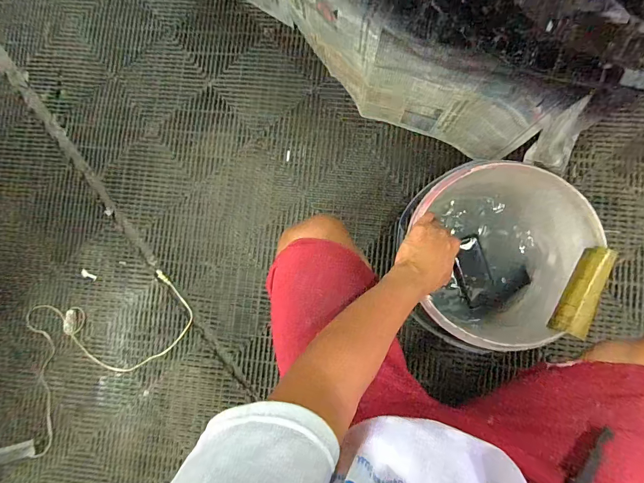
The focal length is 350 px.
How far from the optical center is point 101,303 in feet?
3.01

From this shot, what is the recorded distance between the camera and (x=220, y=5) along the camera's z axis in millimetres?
978

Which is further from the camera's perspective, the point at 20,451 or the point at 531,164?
the point at 20,451

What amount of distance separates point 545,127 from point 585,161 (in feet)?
1.59

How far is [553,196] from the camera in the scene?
594 mm

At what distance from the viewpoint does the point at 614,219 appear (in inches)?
33.08

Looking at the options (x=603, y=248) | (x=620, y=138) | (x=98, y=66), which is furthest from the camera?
(x=98, y=66)

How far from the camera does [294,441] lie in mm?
292

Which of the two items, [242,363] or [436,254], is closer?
[436,254]

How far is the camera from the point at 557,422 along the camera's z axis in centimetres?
50.0

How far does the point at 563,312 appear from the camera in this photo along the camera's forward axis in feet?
1.77

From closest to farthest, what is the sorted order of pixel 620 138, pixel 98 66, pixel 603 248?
pixel 603 248, pixel 620 138, pixel 98 66

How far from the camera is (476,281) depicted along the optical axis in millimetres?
722

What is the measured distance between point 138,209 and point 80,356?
41.4 cm

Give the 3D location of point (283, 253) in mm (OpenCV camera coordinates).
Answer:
(-61, 19, 565)

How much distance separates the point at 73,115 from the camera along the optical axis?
982 millimetres

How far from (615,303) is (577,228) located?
397mm

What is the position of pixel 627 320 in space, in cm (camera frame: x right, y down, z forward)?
(70.1, 18.0, 80.8)

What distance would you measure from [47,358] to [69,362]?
0.166 ft

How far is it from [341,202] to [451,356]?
0.46m

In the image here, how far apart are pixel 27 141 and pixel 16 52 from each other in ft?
0.83

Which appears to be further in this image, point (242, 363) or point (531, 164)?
point (242, 363)

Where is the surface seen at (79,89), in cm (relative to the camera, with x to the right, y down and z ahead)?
(-67.8, -42.4, 98.6)
